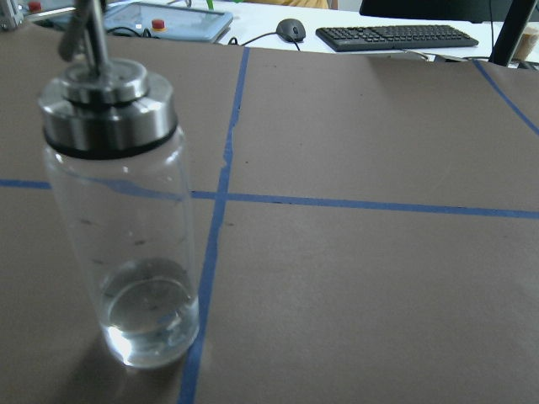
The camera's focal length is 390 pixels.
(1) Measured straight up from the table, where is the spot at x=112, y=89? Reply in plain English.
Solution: It's 17.1 cm up.
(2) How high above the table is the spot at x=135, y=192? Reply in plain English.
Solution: Its height is 13.1 cm.
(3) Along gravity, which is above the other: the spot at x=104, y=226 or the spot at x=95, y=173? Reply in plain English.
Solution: It's the spot at x=95, y=173.
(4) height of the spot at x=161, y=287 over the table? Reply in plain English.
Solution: It's 6.9 cm up.
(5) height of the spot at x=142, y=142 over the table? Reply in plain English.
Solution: Its height is 15.2 cm.
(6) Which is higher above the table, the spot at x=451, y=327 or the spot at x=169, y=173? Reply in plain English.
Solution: The spot at x=169, y=173 is higher.
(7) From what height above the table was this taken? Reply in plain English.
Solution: The camera is at 23.7 cm.
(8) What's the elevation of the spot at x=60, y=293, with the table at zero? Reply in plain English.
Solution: Its height is 0.0 cm.
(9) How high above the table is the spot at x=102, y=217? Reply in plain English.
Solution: Its height is 11.9 cm.
